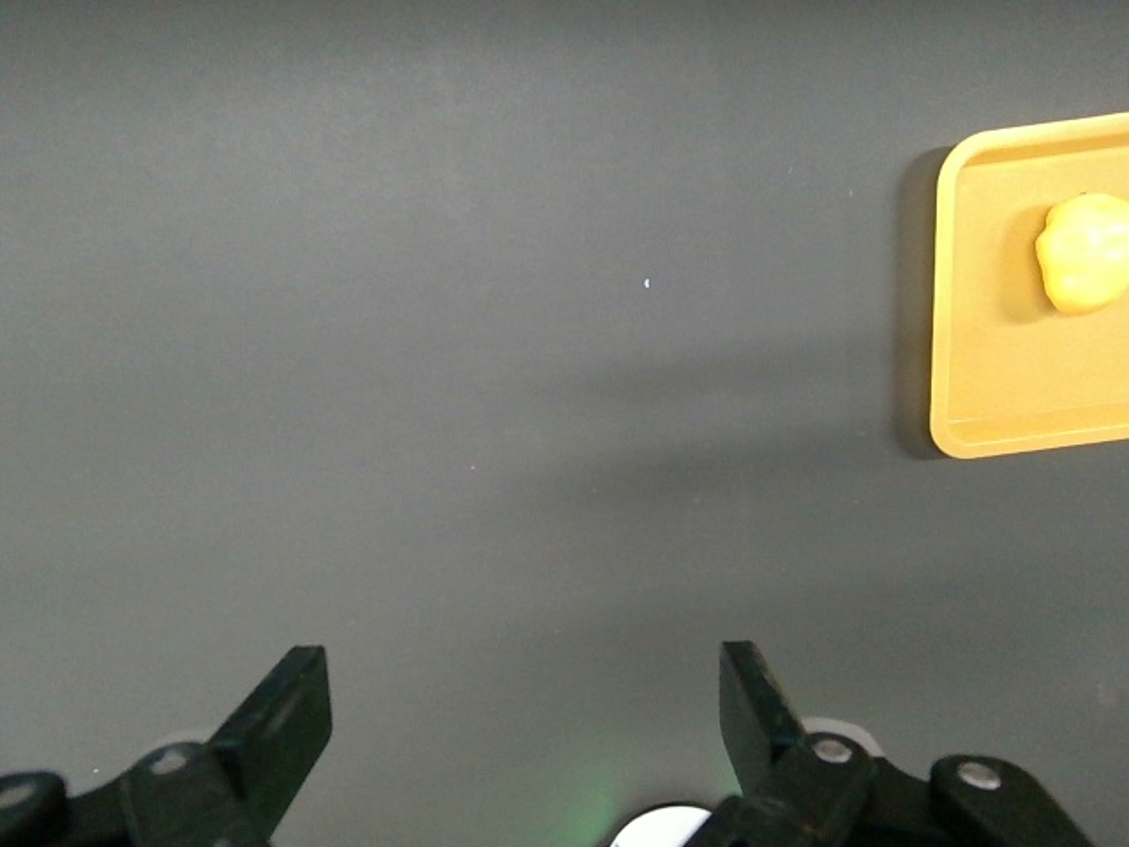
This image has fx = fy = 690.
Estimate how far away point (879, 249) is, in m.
0.562
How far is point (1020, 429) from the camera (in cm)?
59.7
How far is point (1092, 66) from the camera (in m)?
0.527
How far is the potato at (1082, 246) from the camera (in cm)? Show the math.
Physical span ≈ 9.2 cm
Endpoints: (1082, 194), (1082, 313)
Apparent span = 313 - 194 = 119 px
Depth = focal length · physical span / apparent span = 690 · 9.2 / 119 = 53.3 cm
